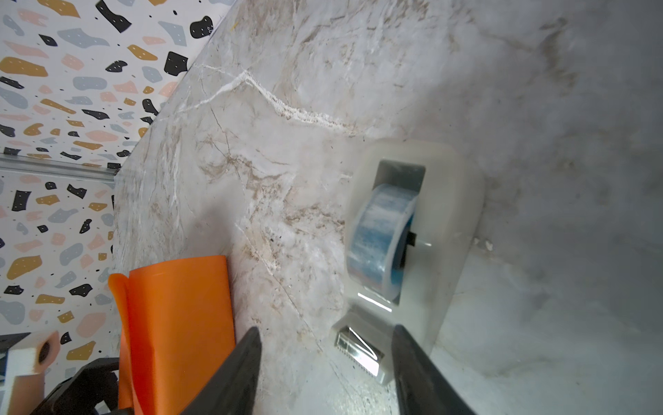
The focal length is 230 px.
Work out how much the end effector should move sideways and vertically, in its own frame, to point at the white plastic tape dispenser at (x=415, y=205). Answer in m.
It's 0.037 m to the right and 0.044 m up in the gripper's frame.

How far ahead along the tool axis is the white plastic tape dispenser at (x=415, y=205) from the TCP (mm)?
Around 27 mm forward.

